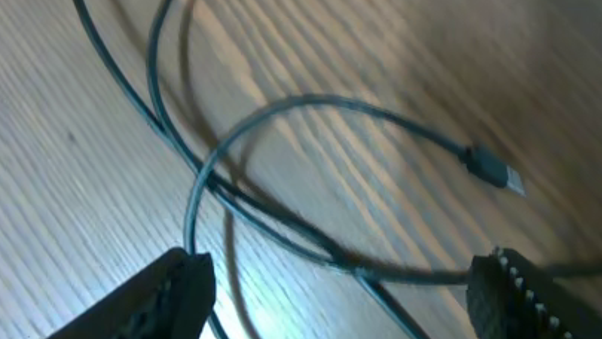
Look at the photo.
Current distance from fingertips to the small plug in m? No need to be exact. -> 0.15 m
